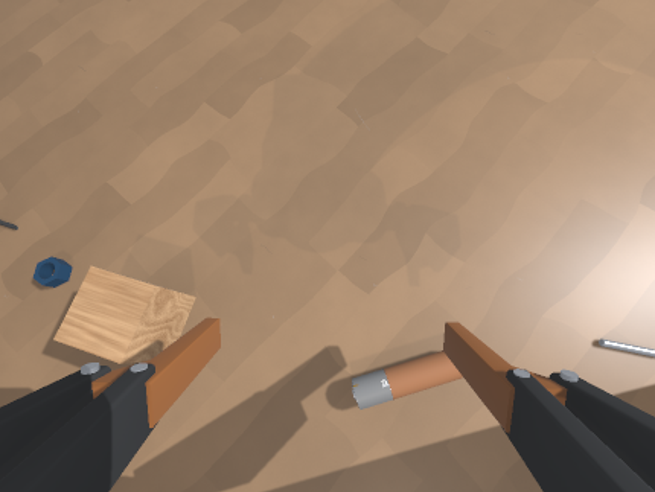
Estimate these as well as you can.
the nut @ (47, 270) → pixel (227, 43) length: 25.0 centimetres
pixel (151, 331) → the battery @ (404, 380) length: 15.6 centimetres
pixel (134, 12) → the cube @ (124, 317) length: 32.6 centimetres
pixel (229, 437) → pixel (267, 14) length: 36.5 centimetres
pixel (634, 268) → pixel (625, 125) length: 11.4 centimetres
the cube @ (124, 317) distance to camera: 17.7 centimetres
pixel (151, 331) range from camera: 18.7 centimetres
